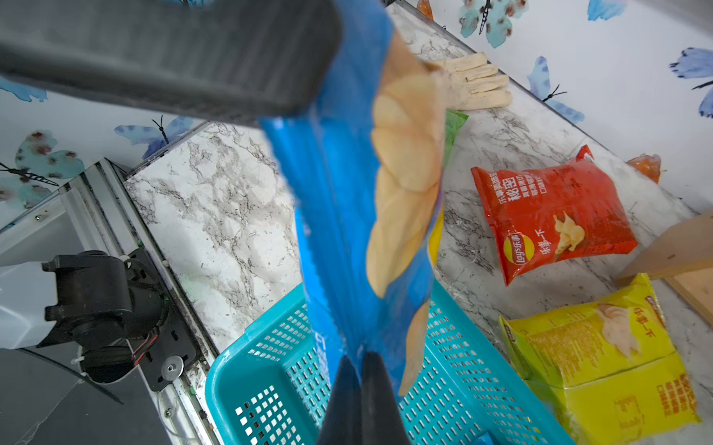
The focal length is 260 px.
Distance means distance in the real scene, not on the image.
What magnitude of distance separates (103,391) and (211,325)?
151 millimetres

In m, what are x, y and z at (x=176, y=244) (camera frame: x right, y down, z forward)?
(-0.301, 0.034, 0.433)

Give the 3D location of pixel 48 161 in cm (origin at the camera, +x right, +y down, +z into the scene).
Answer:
(-52.1, -9.7, 43.6)

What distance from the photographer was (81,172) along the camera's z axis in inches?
18.99

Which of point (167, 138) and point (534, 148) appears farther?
point (167, 138)

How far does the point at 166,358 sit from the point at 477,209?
516 mm

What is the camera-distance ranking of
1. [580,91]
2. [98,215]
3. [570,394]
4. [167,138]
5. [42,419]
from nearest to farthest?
[570,394], [42,419], [98,215], [580,91], [167,138]

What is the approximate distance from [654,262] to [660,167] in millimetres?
200

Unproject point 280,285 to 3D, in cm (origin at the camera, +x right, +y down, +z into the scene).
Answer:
(-11.8, 9.1, 40.7)

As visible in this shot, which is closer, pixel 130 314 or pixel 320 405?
pixel 130 314

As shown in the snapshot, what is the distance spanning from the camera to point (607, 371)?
299 millimetres

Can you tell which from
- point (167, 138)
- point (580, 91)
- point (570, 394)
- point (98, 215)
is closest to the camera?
point (570, 394)

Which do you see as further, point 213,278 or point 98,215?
point 98,215

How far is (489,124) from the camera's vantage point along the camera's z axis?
1.662 feet

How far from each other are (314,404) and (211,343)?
17.1 cm

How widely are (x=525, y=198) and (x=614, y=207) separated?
126 millimetres

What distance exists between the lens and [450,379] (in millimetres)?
354

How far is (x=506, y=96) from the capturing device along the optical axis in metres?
0.519

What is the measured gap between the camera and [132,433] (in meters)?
0.340

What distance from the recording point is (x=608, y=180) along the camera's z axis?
0.383 meters

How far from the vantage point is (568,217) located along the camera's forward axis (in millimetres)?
359

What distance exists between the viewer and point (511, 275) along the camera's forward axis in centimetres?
36.8

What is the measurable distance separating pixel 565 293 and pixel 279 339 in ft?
1.365
